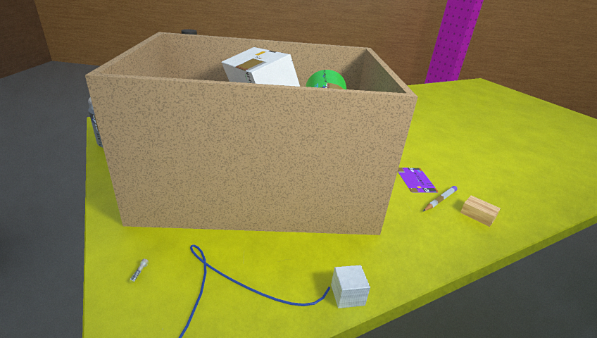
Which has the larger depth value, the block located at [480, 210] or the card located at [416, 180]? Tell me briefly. The card is the farther one.
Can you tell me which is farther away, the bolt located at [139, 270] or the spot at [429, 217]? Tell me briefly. I'd go with the spot at [429, 217].
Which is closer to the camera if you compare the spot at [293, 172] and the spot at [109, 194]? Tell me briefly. Should be the spot at [293, 172].
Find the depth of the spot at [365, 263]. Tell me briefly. It's roughly 46.7cm from the lens.
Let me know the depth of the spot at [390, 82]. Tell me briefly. I'd estimate 47.5cm.
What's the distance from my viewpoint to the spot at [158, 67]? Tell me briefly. Estimated at 57.4cm.
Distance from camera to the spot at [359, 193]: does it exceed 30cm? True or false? true
